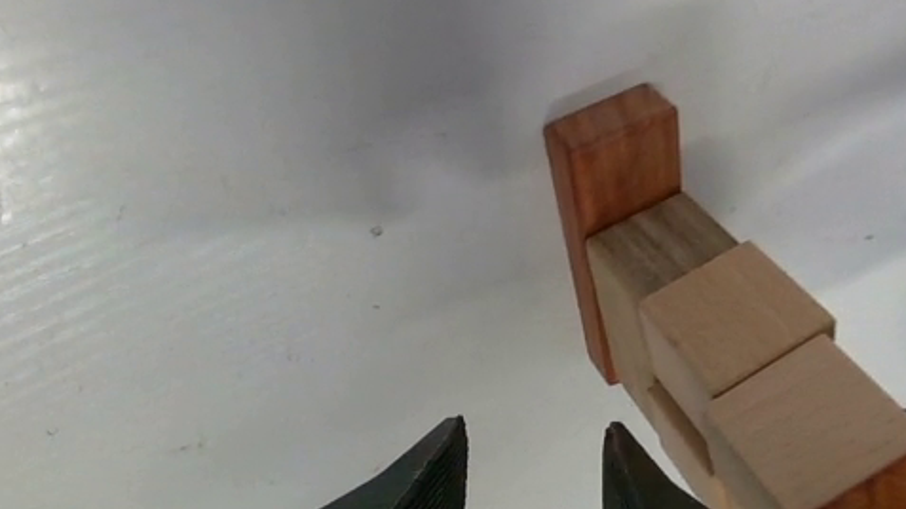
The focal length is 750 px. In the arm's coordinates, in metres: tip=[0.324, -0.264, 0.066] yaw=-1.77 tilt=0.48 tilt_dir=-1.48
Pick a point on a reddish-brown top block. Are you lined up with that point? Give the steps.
Reddish-brown top block: at (614, 149)
Going straight down, the gripper lands at: (431, 267)
Gap right in the image ≈ 0.043 m
Gap up in the image ≈ 0.031 m
Image right, in the arm's axes = (cos(yaw), sin(yaw)) = (cos(-1.77), sin(-1.77)) = (-0.198, -0.980)
Image up, in the arm's axes = (-sin(yaw), cos(yaw)) = (0.980, -0.198)
Move = gap right × image right + gap up × image up = 0.043 × (-0.198, -0.980) + 0.031 × (0.980, -0.198) = (0.022, -0.048) m
Goal = tip + move = (0.324, -0.264) + (0.022, -0.048) = (0.346, -0.312) m
Length of the move = √(0.022² + (-0.048)²) = 0.053 m
Lined up (within 0.02 m)? 0.053 ≥ 0.02, so no
